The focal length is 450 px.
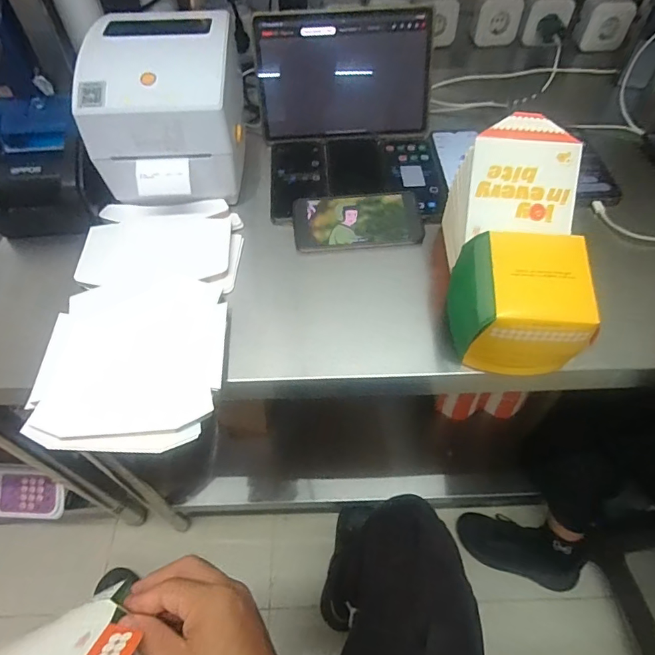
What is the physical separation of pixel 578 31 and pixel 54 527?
1584mm

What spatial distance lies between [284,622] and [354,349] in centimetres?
77.8

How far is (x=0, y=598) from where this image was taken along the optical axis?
1051 millimetres

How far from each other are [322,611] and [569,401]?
28.25 inches

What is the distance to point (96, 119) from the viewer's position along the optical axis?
0.51 metres

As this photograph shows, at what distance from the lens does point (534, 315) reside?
386 mm

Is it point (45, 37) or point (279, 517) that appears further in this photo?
point (279, 517)

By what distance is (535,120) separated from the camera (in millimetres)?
443

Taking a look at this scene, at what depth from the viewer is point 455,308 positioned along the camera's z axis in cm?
46.1

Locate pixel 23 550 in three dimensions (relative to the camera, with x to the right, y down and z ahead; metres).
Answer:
(-0.740, 0.543, 1.097)

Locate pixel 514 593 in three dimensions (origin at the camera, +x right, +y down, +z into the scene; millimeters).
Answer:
(421, 600, 1014)

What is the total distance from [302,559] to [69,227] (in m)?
0.88

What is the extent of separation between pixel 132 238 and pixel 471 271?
1.367ft

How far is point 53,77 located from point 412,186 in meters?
0.56

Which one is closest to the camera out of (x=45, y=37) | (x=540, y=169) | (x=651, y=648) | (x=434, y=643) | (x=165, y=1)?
(x=540, y=169)

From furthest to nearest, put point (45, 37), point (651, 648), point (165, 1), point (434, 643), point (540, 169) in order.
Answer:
point (651, 648), point (165, 1), point (45, 37), point (434, 643), point (540, 169)

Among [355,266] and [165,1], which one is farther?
[165,1]

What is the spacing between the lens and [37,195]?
55.1 centimetres

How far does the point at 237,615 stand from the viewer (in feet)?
1.04

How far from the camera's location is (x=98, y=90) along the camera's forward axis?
0.50m

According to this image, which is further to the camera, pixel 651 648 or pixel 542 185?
pixel 651 648

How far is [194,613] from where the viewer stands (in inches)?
12.43

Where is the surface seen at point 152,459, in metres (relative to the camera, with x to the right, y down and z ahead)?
(-0.391, 0.294, 1.002)
